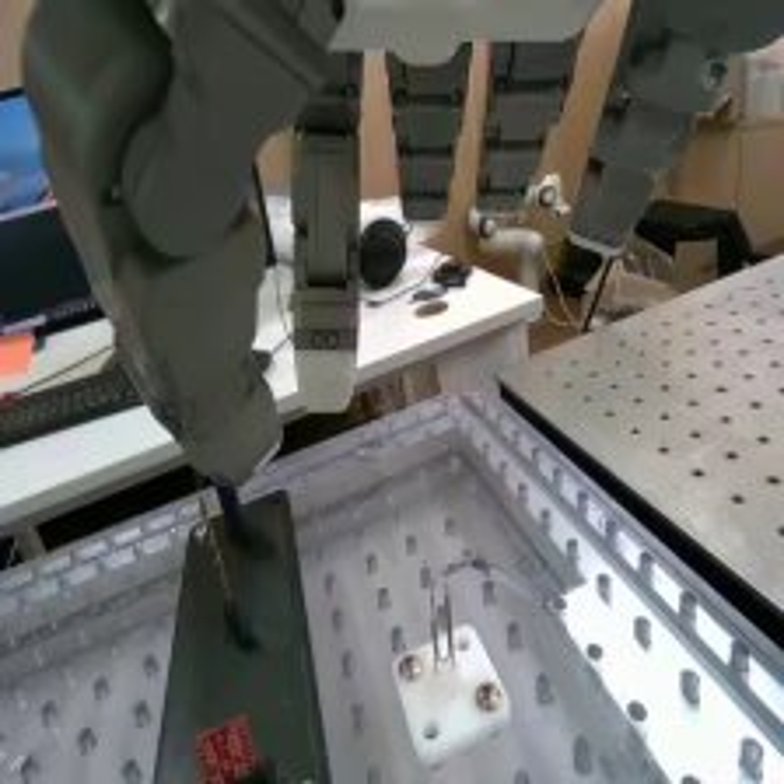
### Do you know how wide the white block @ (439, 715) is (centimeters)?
4.1

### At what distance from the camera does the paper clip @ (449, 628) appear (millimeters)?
215

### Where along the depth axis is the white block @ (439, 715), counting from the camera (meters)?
0.188

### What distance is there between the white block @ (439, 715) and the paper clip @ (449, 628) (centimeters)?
3.2

